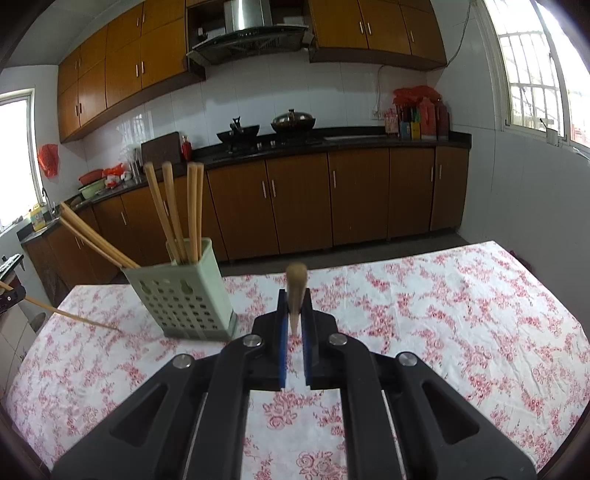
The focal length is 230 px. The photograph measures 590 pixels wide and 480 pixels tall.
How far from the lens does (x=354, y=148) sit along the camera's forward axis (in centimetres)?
126.5

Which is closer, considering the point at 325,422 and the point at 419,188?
the point at 325,422

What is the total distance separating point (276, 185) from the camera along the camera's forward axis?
1.35 metres

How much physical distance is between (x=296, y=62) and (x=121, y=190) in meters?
1.68

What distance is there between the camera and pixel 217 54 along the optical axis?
1167 millimetres

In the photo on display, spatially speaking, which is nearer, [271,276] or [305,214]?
[271,276]

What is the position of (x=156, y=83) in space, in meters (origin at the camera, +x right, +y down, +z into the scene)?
(-0.998, -1.142, 1.115)

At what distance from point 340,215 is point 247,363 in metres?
1.45

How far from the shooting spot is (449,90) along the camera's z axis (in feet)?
4.02

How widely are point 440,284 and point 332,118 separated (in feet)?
5.61

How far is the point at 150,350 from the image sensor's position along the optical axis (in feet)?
0.90

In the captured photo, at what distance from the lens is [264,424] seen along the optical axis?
18.4 centimetres

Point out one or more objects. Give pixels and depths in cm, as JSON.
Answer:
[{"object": "holder", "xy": [181, 295], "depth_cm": 25.4}]

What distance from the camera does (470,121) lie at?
113.6 cm

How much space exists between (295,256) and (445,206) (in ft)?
4.06

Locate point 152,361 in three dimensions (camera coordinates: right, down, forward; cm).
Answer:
(-21.5, 18.3, 25.7)

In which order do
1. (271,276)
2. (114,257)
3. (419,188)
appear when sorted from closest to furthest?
1. (114,257)
2. (271,276)
3. (419,188)

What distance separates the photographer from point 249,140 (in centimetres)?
143.5
